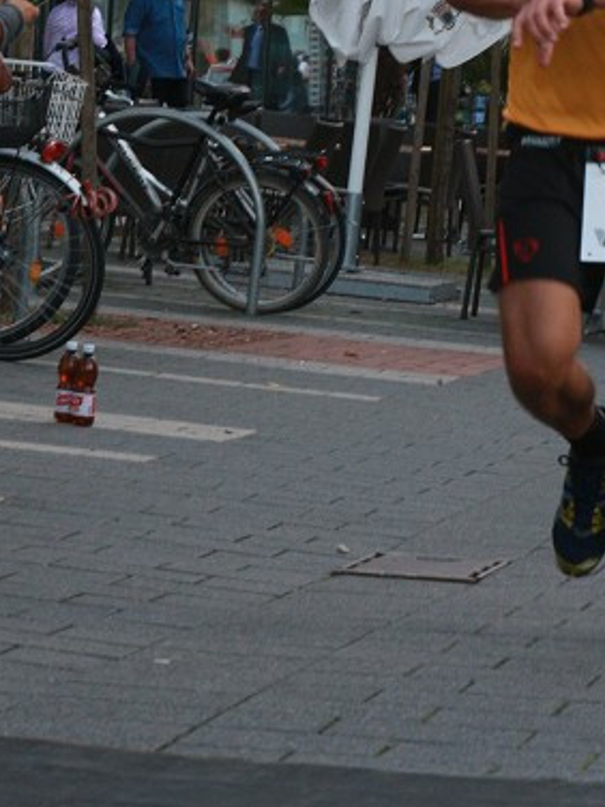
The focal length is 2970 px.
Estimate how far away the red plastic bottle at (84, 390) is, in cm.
1028.9
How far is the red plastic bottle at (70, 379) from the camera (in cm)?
1030.5
